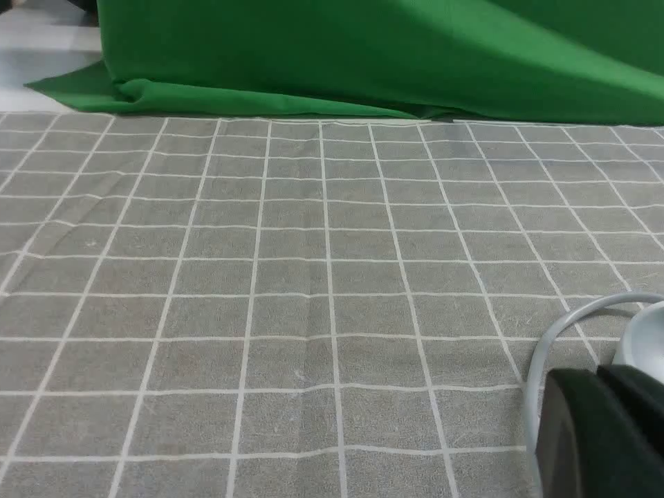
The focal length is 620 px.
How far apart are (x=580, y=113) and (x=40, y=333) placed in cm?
52.7

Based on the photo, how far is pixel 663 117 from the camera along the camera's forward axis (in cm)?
62.5

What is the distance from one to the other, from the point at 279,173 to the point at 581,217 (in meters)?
0.249

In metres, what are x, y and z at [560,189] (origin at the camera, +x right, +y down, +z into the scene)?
(0.190, -0.049, 0.513)

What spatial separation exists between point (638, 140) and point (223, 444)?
0.500 m

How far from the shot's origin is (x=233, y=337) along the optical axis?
36.1cm

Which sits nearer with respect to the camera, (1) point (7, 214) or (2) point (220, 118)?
(1) point (7, 214)

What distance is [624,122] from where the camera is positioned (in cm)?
63.1

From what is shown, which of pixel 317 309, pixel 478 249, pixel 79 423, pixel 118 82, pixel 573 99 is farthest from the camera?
pixel 118 82

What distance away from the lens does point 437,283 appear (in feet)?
1.331

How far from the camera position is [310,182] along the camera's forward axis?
1.724ft

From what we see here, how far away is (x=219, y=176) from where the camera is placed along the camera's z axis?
53.6 centimetres

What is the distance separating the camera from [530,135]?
60.9 centimetres

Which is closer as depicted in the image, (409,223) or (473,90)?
(409,223)

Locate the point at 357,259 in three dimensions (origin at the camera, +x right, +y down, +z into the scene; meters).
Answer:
(0.018, 0.007, 0.429)

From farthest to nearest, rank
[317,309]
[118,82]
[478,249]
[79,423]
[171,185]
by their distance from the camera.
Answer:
[118,82], [171,185], [478,249], [317,309], [79,423]

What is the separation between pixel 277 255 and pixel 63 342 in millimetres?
144

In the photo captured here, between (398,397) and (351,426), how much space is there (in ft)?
0.103

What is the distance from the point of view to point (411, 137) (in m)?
0.607

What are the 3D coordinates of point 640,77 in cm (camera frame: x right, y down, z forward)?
(30.7, -17.1, 61.6)

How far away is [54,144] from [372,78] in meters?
0.307

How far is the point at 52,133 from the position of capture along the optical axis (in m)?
0.614

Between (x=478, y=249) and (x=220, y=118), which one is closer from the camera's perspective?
(x=478, y=249)
